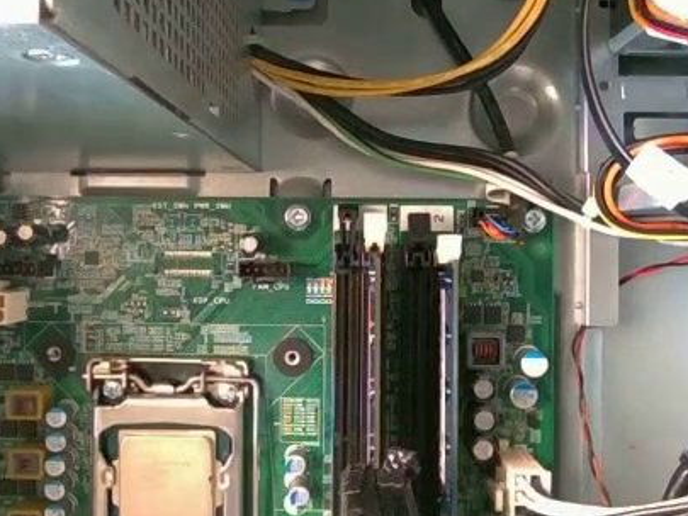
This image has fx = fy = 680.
Judge whether the motherboard located at column 186, row 275 lies more than 40 centimetres away from the camera. no
Need depth of the surface at column 186, row 162 from the camera. Measure in centimetres. 19.1
How far would I have to move to get from the motherboard located at column 186, row 275 to the processor socket located at column 170, row 482 in a straight line? Measure in centimetres. 6.3
